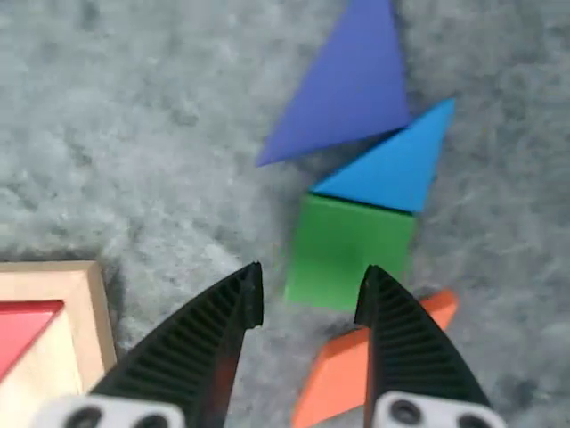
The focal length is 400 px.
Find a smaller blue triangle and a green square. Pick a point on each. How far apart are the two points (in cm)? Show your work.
Smaller blue triangle: pixel (393, 174), depth ≈ 12.4 cm
Green square: pixel (343, 236), depth ≈ 12.7 cm
Difference across the image ≈ 2.5 cm
Depth difference = 12.7 - 12.4 = 0.3 cm
Distance = sqrt(difference across the image^2 + depth difference^2) = sqrt(2.5^2 + 0.3^2) = 2.5 cm
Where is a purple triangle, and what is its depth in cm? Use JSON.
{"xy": [349, 98], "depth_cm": 11.9}
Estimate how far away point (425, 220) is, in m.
0.136
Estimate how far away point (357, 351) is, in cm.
13.8
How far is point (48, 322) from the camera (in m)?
0.137
